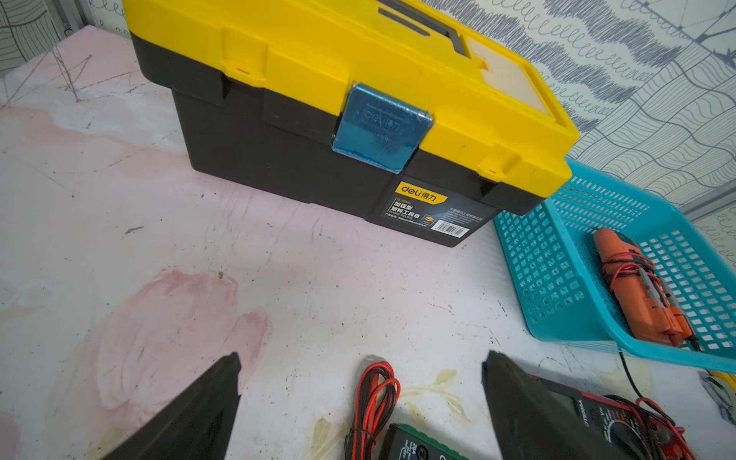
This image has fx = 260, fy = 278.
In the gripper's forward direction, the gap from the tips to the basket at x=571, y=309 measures 13.4 cm.
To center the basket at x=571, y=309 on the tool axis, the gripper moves 21.1 cm to the right and 10.2 cm down.
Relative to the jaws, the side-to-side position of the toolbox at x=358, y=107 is 0.3 cm to the left.
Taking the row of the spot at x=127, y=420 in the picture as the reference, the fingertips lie above it.
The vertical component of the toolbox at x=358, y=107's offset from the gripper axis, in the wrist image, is 7.4 cm up.
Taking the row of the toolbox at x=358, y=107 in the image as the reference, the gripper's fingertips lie below it.
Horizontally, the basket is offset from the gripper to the right.
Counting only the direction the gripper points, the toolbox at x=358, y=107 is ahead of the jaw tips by 14.0 cm.
